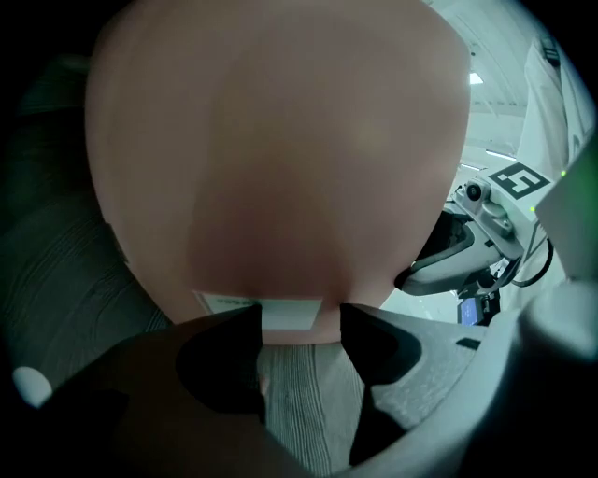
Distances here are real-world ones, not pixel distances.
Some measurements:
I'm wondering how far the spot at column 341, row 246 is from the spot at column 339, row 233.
about 8 mm
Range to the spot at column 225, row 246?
about 68 mm
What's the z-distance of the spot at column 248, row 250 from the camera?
about 70 mm
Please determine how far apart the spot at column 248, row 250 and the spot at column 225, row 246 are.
about 12 mm
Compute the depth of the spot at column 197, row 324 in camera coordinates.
about 51 mm
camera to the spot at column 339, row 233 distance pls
about 68 mm
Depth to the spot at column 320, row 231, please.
about 66 mm
